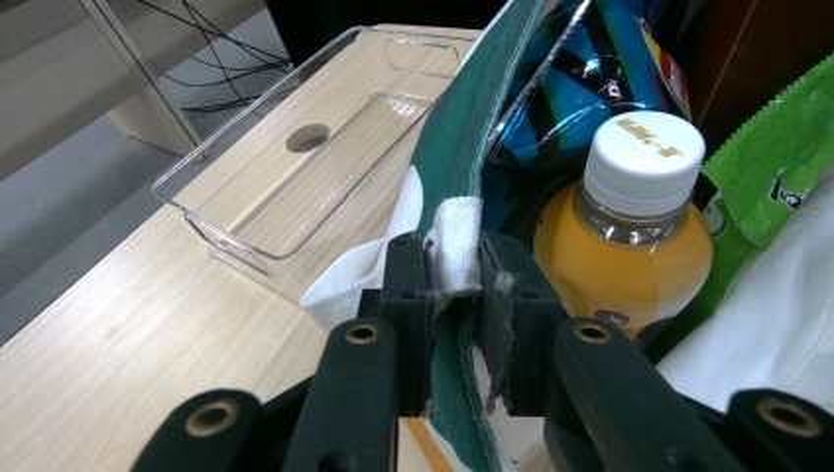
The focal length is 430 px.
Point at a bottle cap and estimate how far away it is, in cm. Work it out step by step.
Location: (648, 146)
Edge pixels: (630, 215), (656, 112)
Size in the image = √((656 - 630)² + (215 - 112)²) = 106 px
Physical size ≈ 3.3 cm
Distance from the camera = focal length × physical size / size in the image = 430 × 3.3 / 106 = 13.4 cm
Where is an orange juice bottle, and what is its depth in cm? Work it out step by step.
Location: (620, 240)
Edge pixels: (578, 183), (706, 271)
Size in the image = √((706 - 578)² + (271 - 183)²) = 155 px
Physical size ≈ 5.1 cm
Distance from the camera = focal length × physical size / size in the image = 430 × 5.1 / 155 = 14.1 cm
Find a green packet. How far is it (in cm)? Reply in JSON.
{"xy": [766, 168], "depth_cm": 15.0}
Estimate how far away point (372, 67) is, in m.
0.53
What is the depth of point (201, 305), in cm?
33.8
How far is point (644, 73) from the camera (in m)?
0.15
